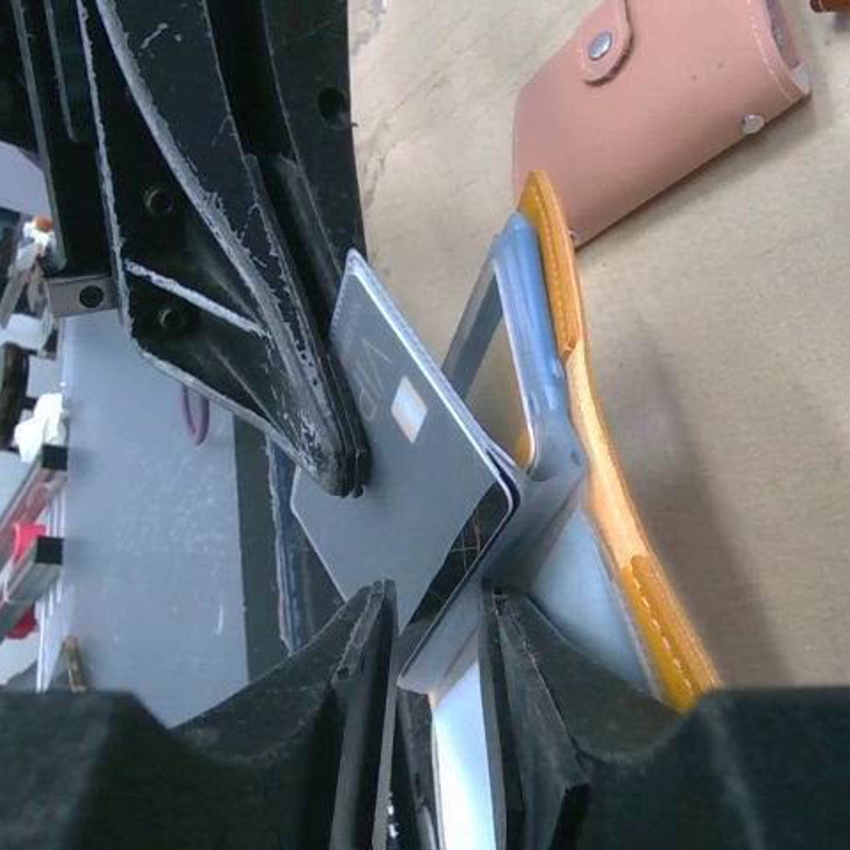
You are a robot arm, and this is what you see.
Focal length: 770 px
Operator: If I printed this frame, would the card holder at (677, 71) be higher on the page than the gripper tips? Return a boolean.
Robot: True
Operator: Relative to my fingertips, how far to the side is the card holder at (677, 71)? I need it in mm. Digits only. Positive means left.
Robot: -76
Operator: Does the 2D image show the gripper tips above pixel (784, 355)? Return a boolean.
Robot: False
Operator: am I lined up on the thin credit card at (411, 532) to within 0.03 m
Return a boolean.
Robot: True
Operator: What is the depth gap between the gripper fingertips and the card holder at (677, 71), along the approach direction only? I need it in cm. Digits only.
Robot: 16.8
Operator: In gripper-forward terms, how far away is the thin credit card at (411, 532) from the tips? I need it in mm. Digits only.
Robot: 11
